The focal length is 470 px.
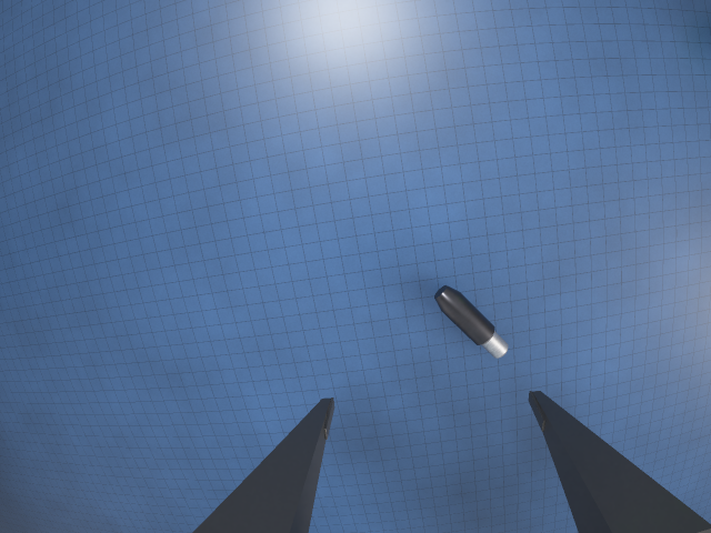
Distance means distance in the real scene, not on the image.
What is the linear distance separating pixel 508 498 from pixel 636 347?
12.4 centimetres

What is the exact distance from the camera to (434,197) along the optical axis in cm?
21.5

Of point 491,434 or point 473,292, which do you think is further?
point 491,434

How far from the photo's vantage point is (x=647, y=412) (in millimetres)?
237

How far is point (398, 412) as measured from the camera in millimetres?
248

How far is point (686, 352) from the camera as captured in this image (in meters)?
0.225

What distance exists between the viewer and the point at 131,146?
22.0 cm

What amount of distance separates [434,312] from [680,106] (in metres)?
0.170

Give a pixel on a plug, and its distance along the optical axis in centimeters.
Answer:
[470, 321], 21.6 centimeters

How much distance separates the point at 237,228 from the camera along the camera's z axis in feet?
0.745

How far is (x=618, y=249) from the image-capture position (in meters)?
0.213

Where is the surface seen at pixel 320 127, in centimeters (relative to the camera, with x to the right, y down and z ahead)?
(-1.7, -6.5, 21.1)

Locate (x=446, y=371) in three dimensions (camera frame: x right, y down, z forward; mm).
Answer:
(47, 55, 239)

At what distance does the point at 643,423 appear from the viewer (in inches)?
9.43

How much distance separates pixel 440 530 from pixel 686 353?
0.193 metres

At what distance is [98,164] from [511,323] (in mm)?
236
